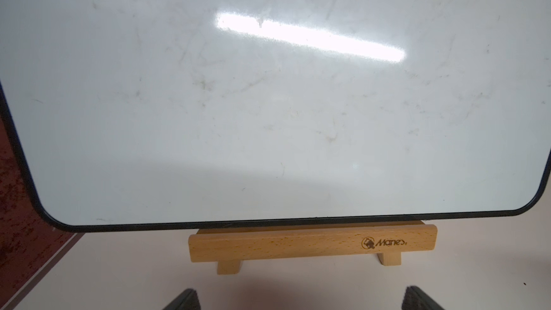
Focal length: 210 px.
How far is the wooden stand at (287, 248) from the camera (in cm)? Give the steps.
True span ≈ 18.9 cm
Opposite edges: (190, 252), (435, 242)
Span in the image = √((435 − 190)² + (252 − 242)²) = 245 px
Depth = focal length × true span / span in the image = 210 × 18.9 / 245 = 16.2 cm
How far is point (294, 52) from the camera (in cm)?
14.4
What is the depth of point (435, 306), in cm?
8.0
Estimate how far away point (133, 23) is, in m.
0.132
